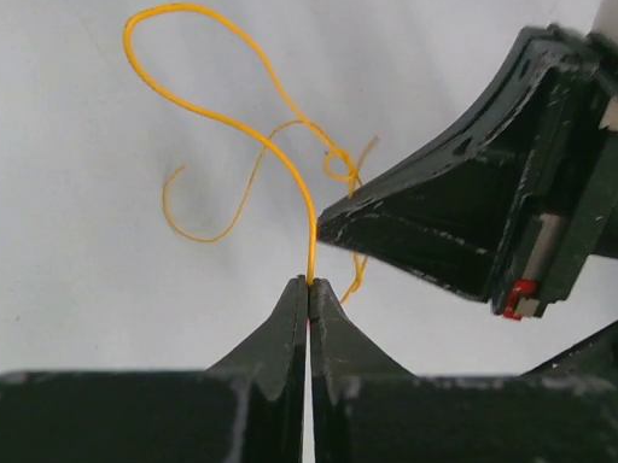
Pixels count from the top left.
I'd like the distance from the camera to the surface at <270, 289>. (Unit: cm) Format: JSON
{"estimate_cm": 37.2}
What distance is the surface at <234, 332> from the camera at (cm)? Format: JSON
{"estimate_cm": 36.3}
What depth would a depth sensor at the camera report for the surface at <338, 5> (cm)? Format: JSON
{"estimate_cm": 39.8}
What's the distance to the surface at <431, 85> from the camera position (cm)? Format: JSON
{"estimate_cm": 41.4}
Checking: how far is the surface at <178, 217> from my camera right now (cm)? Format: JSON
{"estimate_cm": 35.8}
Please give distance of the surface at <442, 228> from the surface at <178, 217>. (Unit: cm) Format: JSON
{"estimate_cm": 22.2}
